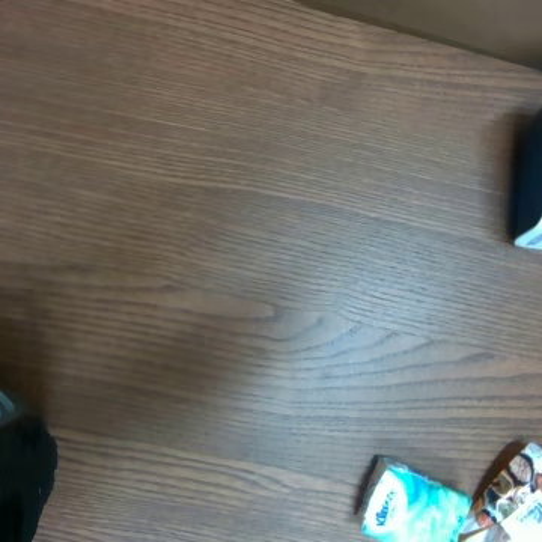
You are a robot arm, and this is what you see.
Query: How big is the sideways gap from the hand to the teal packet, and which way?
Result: Approximately 82 mm to the right.
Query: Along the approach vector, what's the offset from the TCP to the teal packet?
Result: Roughly 176 mm ahead of the tips.
